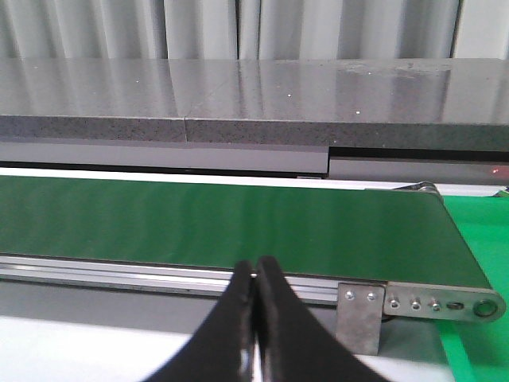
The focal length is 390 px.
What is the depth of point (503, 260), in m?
0.423
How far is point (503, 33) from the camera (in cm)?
103.5
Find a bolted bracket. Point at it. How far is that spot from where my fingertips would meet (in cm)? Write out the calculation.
Where the fingertips would meet: at (262, 289), depth ≈ 11.7 cm
Bolted bracket: at (359, 310), depth ≈ 30.2 cm
Ahead = object depth − fingertip depth = 30.2 − 11.7 = 18.5 cm
Right of the fingertips ≈ 8.0 cm
Down from the fingertips ≈ 6.7 cm
Total distance = √(ahead² + right² + down²) = √(18.5² + 8.0² + 6.7²) = 21.2 cm
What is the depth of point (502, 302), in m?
0.278
